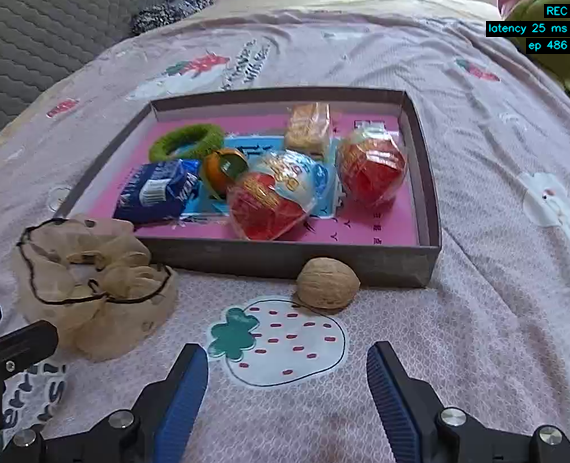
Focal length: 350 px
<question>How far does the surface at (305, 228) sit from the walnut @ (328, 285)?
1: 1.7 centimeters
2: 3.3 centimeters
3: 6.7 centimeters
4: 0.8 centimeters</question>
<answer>3</answer>
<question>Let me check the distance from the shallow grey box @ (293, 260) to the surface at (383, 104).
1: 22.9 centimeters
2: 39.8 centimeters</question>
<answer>1</answer>
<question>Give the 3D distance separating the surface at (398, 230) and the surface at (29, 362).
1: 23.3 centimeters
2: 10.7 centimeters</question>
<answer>1</answer>
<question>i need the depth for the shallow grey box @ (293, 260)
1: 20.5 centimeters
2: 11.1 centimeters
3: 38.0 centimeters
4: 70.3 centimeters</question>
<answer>1</answer>
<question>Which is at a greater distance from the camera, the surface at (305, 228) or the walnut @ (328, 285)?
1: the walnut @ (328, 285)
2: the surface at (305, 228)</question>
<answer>2</answer>
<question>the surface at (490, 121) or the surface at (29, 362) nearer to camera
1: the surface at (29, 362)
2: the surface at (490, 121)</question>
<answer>1</answer>
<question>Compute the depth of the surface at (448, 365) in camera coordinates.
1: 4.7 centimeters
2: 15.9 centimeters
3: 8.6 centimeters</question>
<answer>2</answer>
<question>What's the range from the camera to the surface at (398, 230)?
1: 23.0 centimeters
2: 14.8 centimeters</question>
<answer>1</answer>
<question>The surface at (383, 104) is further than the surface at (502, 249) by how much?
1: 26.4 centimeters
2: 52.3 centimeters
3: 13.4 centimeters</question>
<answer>3</answer>
